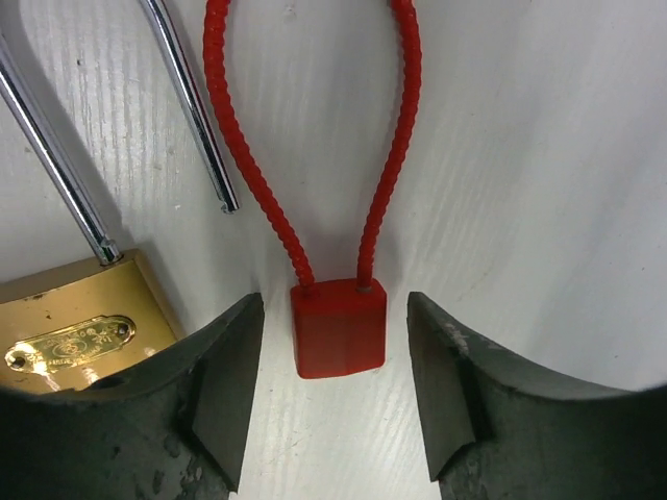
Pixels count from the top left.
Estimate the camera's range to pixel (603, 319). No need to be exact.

The depth of pixel (603, 319) is 19 centimeters.

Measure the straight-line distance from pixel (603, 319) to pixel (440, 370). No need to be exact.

A string stretched from pixel (603, 319) to pixel (440, 370) would measure 13 centimeters.

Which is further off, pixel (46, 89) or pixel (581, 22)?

In terms of distance to the camera, between pixel (46, 89) and pixel (581, 22) the larger belongs to pixel (581, 22).

